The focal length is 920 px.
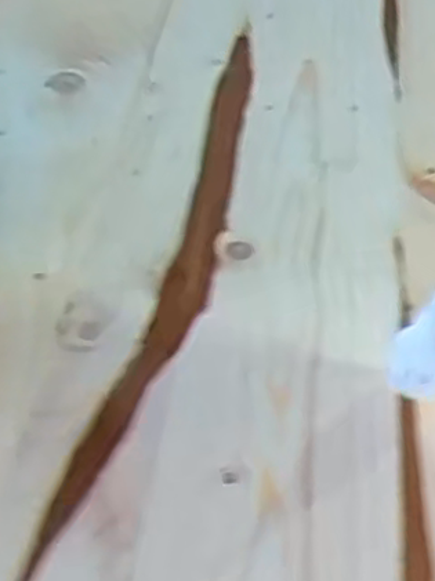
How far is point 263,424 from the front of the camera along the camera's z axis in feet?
1.676

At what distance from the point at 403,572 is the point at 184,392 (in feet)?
0.510

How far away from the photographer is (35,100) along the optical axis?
0.743 metres

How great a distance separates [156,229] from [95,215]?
0.137ft

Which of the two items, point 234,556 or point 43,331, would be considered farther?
point 43,331

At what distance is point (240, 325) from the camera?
56.5 centimetres

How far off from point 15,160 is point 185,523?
1.001 ft

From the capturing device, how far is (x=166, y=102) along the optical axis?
75.1cm

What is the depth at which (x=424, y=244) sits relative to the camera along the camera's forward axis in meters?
0.623

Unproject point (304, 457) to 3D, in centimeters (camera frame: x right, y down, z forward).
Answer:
(4.8, 9.1, 49.9)

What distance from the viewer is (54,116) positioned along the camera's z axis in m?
0.724

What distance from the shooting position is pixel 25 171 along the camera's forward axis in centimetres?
64.4

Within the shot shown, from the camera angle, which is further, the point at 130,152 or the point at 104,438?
the point at 130,152

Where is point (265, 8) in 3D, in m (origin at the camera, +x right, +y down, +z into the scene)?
(0.045, -0.262, 0.849)

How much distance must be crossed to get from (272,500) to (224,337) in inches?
4.42

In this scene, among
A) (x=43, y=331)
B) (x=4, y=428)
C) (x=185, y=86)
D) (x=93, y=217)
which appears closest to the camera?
(x=4, y=428)

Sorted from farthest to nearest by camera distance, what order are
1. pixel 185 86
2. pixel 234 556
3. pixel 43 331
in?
1. pixel 185 86
2. pixel 43 331
3. pixel 234 556

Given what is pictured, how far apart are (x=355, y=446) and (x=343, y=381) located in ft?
0.149

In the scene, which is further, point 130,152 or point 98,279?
point 130,152

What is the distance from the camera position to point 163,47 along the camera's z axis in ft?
2.592

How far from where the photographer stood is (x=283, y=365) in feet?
1.781

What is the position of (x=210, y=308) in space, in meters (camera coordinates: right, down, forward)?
(-0.004, 0.011, 0.572)

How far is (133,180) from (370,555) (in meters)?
0.320
